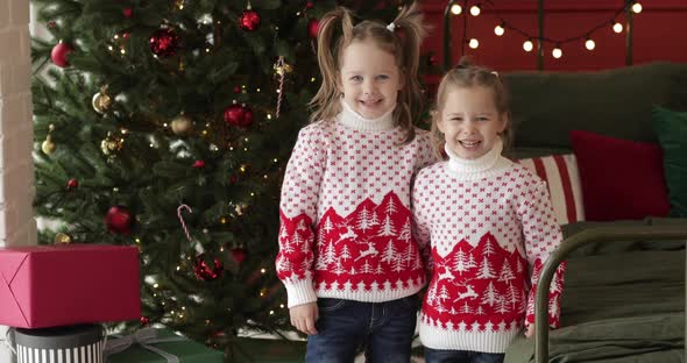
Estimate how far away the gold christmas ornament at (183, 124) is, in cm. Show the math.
Edges: (172, 131), (190, 119)
Physical size ≈ 7.1 cm
Size in pixels = √((190 - 172)² + (131 - 119)²) = 22 px
Focal length ≈ 1070 px
Distance = focal length × physical size / size in pixels = 1070 × 7.1 / 22 = 345.3 cm
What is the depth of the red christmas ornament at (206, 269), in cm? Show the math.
Edges: (193, 267), (223, 267)
Physical size ≈ 9.4 cm
Size in pixels = 223 - 193 = 30 px
Distance = focal length × physical size / size in pixels = 1070 × 9.4 / 30 = 335.3 cm
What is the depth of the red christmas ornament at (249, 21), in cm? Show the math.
Edges: (249, 9), (249, 30)
Physical size ≈ 6.4 cm
Size in pixels = 30 - 9 = 21 px
Distance = focal length × physical size / size in pixels = 1070 × 6.4 / 21 = 326.1 cm
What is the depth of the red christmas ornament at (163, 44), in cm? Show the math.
Edges: (149, 42), (178, 42)
Physical size ≈ 9.1 cm
Size in pixels = 178 - 149 = 29 px
Distance = focal length × physical size / size in pixels = 1070 × 9.1 / 29 = 335.8 cm
